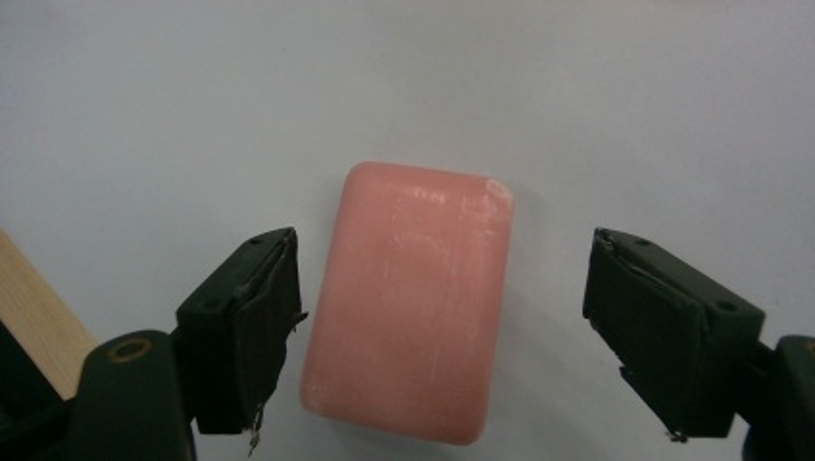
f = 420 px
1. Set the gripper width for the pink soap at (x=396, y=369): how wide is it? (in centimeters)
5.0 centimeters, roughly.
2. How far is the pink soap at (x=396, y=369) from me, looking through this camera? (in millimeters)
The camera is 110 millimeters from the pink soap at (x=396, y=369).
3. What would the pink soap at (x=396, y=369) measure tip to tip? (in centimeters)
I'd put the pink soap at (x=396, y=369) at 7.3 centimeters.
